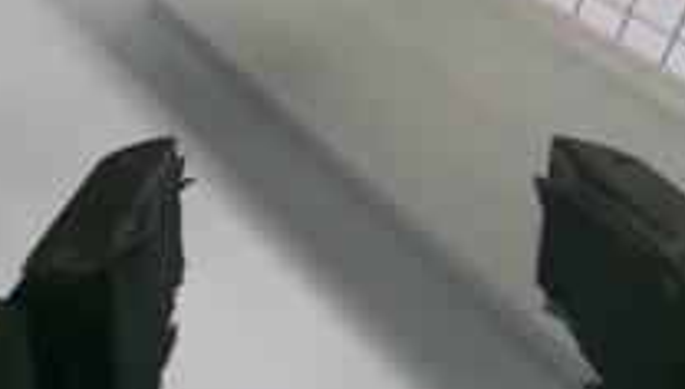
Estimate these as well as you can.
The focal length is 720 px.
Identify the one closer to the camera: pixel (149,176) or pixel (587,51).
A: pixel (587,51) B: pixel (149,176)
B
What's the depth to pixel (123,321)?
A: 0.073 m B: 0.037 m C: 0.018 m D: 0.009 m
A
What's the range from the camera to pixel (11,18)?
A: 0.265 m B: 0.174 m C: 0.403 m D: 0.612 m
C
In this picture, how far from the camera is pixel (663,380)?
A: 0.076 m B: 0.115 m C: 0.175 m D: 0.265 m
A
Pixel (673,136) — depth?
A: 0.160 m B: 0.326 m
B
